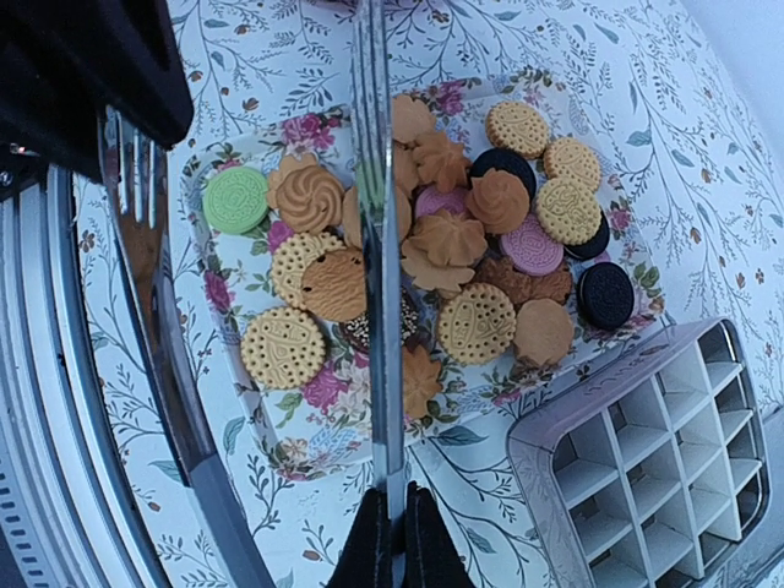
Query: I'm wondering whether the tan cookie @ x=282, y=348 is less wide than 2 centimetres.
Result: No
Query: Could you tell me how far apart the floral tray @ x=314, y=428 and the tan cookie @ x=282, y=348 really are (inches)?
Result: 2.0 inches
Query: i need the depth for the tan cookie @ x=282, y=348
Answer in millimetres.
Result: 226 millimetres
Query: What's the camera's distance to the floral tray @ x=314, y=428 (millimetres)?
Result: 232 millimetres
